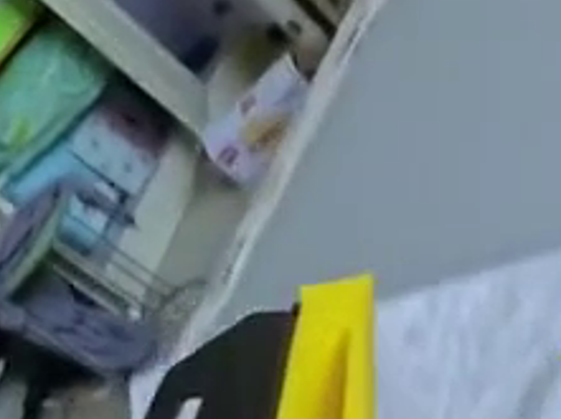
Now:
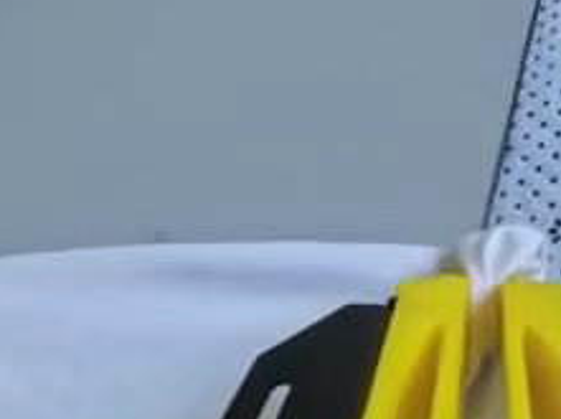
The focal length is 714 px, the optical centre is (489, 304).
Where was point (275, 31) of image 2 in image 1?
[538, 139]
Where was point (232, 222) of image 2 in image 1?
[537, 248]
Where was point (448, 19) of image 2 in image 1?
out of view
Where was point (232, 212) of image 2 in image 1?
[536, 243]
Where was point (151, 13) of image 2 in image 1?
[449, 141]
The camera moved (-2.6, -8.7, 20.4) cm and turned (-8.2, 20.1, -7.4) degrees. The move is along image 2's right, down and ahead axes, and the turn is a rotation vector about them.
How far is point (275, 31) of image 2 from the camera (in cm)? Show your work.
Match in image 1: (538, 139)
Lens distortion: too large to triangulate
Estimated depth ~ 36.6 cm
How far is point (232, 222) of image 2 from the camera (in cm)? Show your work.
Match in image 1: (537, 248)
Lens distortion: too large to triangulate
Estimated depth ~ 29.6 cm
